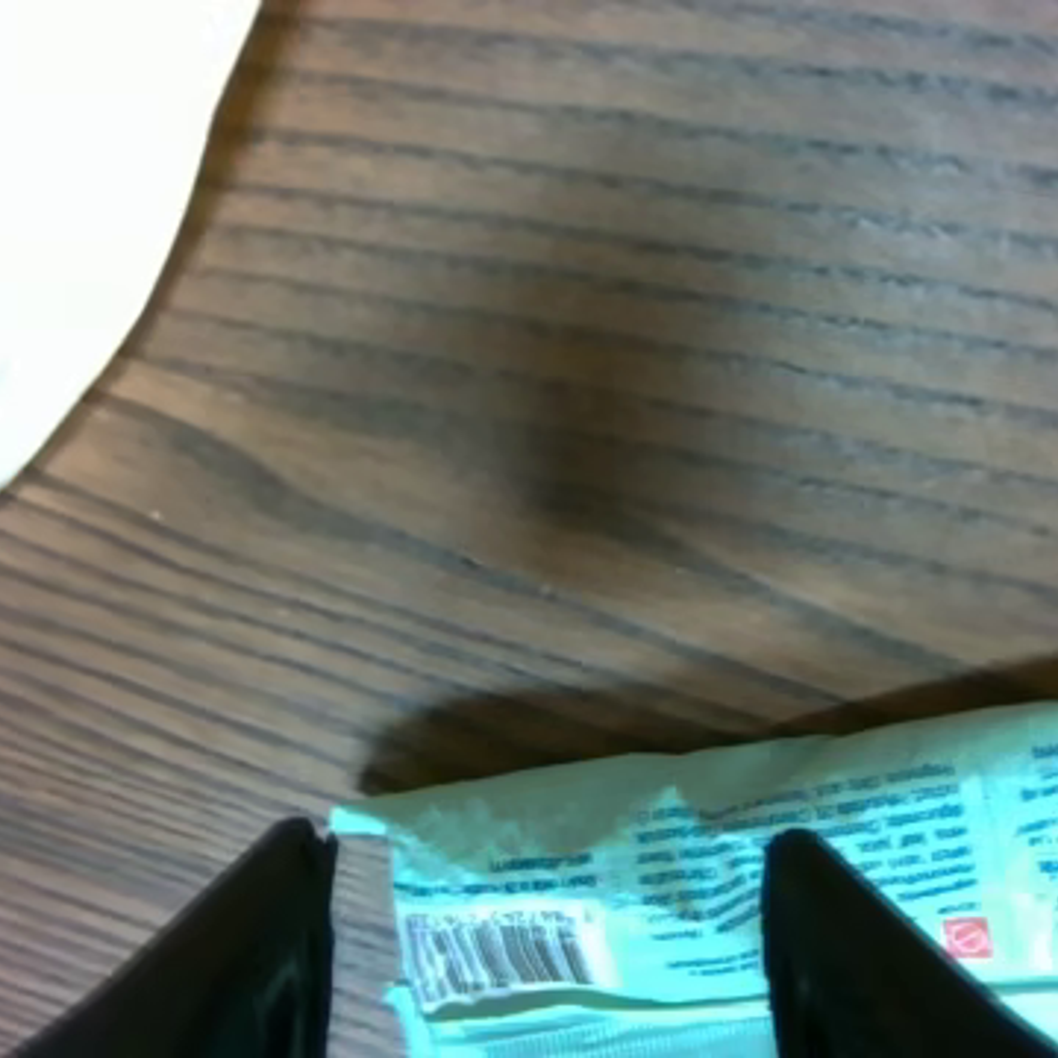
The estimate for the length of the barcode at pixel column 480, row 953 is 25 mm.
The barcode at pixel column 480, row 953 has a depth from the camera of 120 mm.
